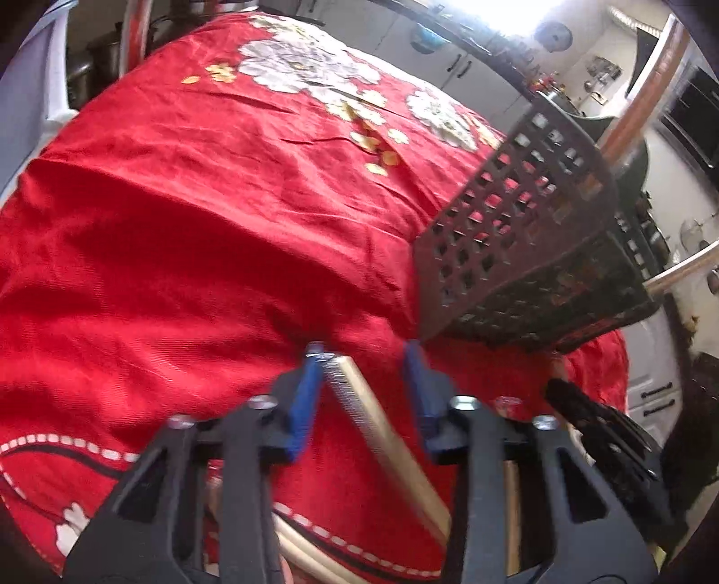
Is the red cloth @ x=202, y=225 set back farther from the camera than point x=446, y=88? no
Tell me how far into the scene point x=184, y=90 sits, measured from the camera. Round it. 14 cm
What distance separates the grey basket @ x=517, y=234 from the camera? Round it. 10 cm
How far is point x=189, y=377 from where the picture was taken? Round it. 8 cm
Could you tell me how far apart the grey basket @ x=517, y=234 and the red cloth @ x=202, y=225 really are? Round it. 13 cm
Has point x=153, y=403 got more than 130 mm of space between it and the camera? no
